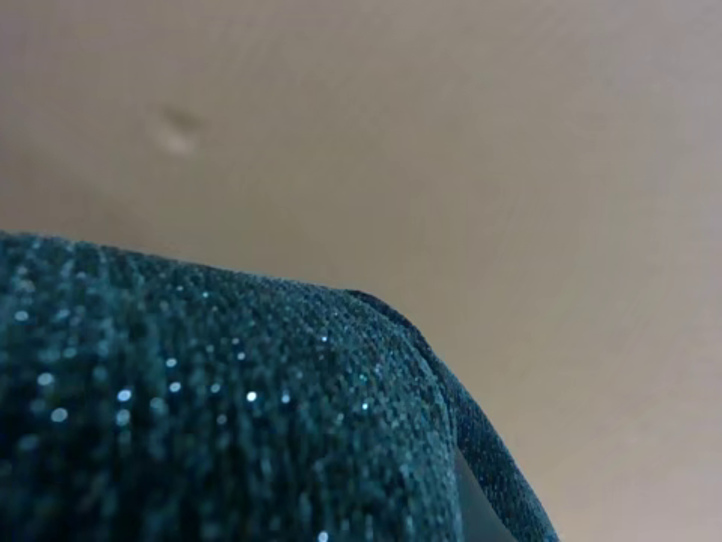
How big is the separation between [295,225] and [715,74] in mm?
192

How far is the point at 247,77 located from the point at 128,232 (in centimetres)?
11.2

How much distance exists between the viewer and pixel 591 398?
0.27 meters

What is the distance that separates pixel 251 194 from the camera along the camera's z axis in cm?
24.7

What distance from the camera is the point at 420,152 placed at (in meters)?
0.22

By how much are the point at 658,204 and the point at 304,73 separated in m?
0.17

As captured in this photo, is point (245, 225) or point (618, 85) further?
point (245, 225)

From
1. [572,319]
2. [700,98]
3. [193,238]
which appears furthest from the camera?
[193,238]

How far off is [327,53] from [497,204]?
99 millimetres

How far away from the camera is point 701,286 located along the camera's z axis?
0.22 meters

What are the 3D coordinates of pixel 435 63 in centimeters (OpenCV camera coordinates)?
(3.1, -8.5, 19.9)

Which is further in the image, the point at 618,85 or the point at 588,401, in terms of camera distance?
the point at 588,401

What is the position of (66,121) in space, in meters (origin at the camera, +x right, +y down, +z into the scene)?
(-0.142, -0.072, 0.246)

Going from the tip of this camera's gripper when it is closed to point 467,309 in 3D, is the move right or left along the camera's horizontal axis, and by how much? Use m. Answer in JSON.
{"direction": "right", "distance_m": 0.050}

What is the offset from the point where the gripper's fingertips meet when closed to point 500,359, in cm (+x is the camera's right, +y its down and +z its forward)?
(7.1, 1.5, 16.9)

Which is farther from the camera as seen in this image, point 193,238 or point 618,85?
point 193,238

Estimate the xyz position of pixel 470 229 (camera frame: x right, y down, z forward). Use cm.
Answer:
(5.3, -2.0, 23.1)

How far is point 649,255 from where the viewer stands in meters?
0.22

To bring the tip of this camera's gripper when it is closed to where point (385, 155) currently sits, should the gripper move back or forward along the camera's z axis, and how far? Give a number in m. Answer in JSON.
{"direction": "forward", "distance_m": 0.128}

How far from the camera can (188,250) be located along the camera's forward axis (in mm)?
270

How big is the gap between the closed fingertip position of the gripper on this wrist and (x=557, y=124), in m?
0.16

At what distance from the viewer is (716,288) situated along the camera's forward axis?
218 millimetres

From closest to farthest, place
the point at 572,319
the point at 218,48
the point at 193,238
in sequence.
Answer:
1. the point at 218,48
2. the point at 572,319
3. the point at 193,238

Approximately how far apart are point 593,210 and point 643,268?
40 mm

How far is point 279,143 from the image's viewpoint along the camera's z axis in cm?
23.1

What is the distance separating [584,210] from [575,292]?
0.145ft

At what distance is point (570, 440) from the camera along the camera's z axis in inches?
11.17
